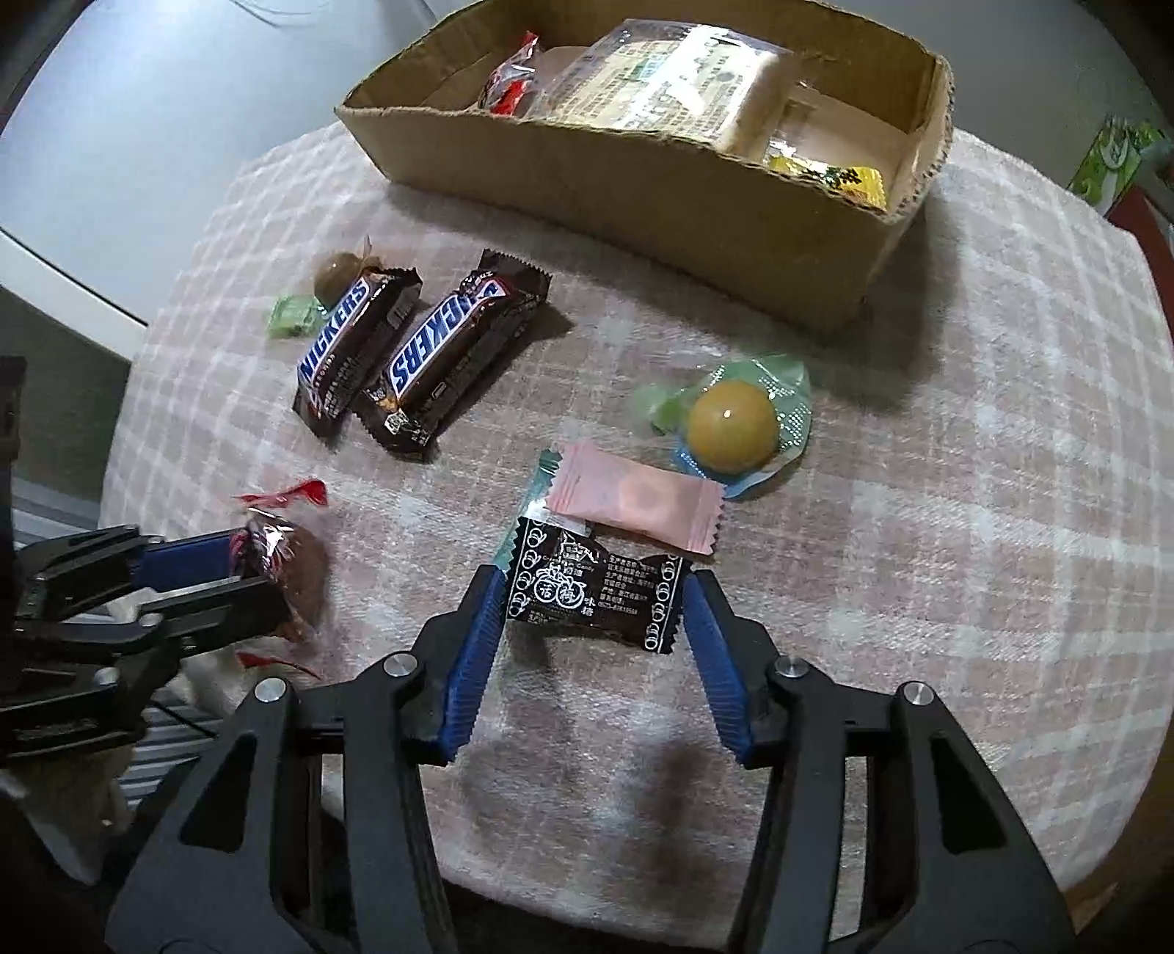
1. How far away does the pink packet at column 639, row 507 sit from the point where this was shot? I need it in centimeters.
12.5
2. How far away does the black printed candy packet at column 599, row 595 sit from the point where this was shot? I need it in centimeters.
11.9
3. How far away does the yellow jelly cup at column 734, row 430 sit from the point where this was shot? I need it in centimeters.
12.0
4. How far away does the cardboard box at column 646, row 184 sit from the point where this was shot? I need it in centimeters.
11.1
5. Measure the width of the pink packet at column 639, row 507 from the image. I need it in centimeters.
2.0
